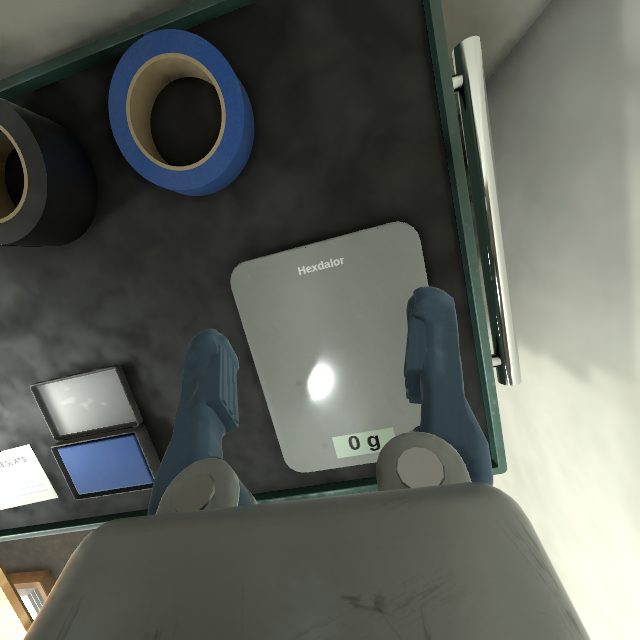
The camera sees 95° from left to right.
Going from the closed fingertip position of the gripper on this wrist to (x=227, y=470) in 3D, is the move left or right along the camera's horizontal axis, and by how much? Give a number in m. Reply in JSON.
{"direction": "left", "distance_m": 0.021}

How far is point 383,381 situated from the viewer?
0.889ft

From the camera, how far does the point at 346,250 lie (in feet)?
0.815

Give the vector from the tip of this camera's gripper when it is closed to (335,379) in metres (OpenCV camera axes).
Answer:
(0.016, 0.052, 0.152)

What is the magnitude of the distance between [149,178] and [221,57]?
0.351 ft

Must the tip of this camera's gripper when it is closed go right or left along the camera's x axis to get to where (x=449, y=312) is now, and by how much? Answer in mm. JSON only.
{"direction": "right", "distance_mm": 44}

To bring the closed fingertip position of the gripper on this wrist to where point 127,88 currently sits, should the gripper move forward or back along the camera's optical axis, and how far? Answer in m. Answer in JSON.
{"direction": "forward", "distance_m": 0.107}

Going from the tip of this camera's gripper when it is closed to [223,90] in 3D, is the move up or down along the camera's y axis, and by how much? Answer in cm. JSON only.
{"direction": "up", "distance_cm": 18.0}

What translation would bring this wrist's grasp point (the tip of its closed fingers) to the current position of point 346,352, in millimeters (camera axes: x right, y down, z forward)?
(26, 26, 145)

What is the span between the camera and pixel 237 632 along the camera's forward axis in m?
0.035

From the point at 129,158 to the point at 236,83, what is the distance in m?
0.106

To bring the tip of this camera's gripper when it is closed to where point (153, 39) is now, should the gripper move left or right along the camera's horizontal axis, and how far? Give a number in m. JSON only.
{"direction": "left", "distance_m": 0.124}

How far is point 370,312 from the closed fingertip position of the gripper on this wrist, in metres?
0.143

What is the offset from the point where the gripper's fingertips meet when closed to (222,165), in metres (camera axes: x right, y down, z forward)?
(-0.077, -0.128, 0.113)

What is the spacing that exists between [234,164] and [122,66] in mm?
108

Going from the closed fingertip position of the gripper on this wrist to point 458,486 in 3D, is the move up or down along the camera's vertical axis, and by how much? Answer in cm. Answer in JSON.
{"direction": "down", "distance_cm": 2.1}

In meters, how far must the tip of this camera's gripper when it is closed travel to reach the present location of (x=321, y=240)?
0.162

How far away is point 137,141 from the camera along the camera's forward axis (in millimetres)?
238

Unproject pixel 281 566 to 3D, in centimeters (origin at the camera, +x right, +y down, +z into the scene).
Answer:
(-0.5, 3.3, 3.9)

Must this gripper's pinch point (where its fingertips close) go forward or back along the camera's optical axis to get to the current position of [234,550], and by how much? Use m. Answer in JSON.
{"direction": "back", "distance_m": 0.081}
